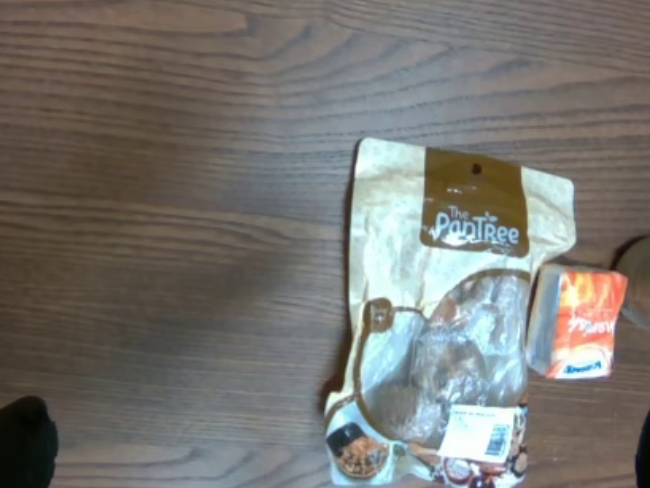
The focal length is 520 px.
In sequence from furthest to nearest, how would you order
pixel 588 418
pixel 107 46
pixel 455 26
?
pixel 588 418, pixel 455 26, pixel 107 46

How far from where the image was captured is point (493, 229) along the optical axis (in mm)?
323

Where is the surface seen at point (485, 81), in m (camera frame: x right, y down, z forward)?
(0.105, -0.106, 0.340)

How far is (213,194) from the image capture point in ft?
1.072

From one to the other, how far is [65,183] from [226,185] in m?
0.098

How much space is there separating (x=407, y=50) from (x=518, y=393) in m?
0.237

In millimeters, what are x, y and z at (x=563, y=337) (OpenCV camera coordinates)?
(156, 61, 338)

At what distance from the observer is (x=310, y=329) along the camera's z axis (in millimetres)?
346

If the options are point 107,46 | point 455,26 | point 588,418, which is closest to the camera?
point 107,46

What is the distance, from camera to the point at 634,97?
35.5cm

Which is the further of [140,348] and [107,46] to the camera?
[140,348]

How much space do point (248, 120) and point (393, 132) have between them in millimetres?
93

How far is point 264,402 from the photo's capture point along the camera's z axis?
34.9 cm

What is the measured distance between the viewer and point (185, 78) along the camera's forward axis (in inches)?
12.43

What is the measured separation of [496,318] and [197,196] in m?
0.207

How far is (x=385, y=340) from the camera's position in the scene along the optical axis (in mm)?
335

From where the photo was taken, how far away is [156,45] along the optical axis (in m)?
0.311

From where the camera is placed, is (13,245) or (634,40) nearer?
(13,245)

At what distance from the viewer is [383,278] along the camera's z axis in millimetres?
330

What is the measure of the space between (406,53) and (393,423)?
0.781 feet

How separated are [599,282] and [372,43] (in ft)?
0.698

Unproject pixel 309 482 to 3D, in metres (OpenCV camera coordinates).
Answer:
(-0.011, 0.168, 0.361)
